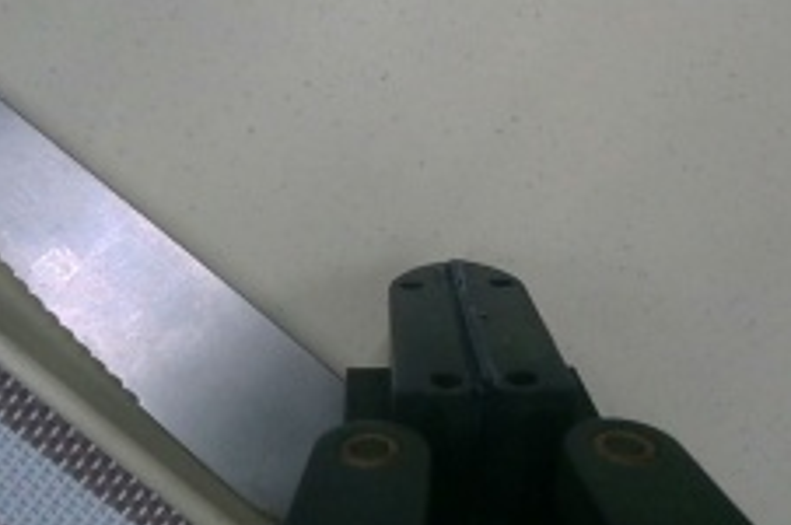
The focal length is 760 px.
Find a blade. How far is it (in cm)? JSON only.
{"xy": [225, 379], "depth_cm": 10.8}
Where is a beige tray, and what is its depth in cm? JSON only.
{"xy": [715, 89], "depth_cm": 12.9}
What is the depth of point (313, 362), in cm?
10.0
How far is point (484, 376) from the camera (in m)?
0.08
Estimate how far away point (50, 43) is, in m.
0.12
